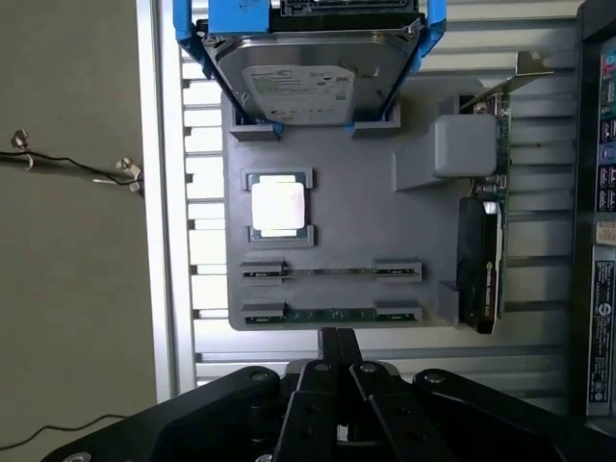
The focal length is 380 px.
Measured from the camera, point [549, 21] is 0.32 m away.
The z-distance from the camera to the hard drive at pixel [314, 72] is 0.20 m.
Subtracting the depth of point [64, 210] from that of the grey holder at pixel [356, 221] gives -0.79 m.
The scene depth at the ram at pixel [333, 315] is 0.31 m.
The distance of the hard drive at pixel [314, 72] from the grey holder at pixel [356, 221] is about 0.14 m.
